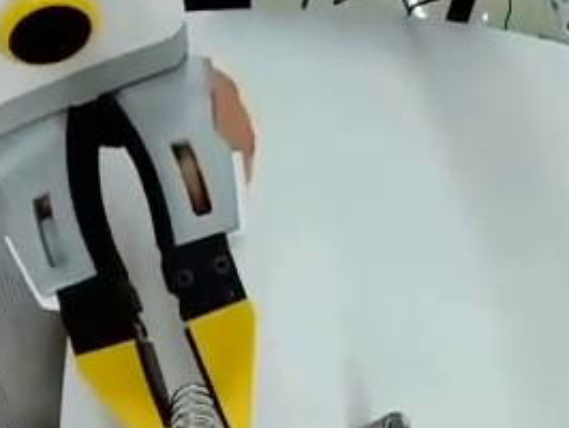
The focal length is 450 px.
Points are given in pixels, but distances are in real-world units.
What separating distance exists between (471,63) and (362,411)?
1.271 ft

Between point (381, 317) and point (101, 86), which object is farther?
point (381, 317)

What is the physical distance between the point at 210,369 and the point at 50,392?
0.589 feet

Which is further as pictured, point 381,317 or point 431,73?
point 431,73

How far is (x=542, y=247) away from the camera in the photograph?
0.325 metres

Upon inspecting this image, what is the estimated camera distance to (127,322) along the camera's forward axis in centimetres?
13.1

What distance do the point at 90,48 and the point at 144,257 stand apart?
193mm

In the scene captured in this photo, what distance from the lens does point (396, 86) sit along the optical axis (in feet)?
1.345

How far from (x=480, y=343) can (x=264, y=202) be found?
0.178 m

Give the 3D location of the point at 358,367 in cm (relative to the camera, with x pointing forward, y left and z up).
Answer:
(25.8, -4.7, -8.9)

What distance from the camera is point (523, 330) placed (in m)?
0.282

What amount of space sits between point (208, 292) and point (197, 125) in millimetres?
55

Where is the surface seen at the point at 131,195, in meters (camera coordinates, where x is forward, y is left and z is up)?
(0.312, 0.109, 0.014)

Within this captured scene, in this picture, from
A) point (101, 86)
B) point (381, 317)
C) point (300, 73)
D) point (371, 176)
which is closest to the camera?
point (101, 86)

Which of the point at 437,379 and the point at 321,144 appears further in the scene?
the point at 321,144

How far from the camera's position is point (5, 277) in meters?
0.229

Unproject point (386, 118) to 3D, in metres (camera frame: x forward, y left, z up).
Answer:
(0.382, -0.090, 0.082)

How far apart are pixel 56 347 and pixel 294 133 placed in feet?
0.783

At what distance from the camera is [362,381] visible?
252 millimetres

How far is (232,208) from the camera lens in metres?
0.142

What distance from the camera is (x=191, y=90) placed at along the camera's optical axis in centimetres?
14.8

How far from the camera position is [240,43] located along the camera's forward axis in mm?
427

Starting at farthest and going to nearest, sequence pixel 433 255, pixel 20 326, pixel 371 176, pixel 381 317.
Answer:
1. pixel 371 176
2. pixel 433 255
3. pixel 381 317
4. pixel 20 326
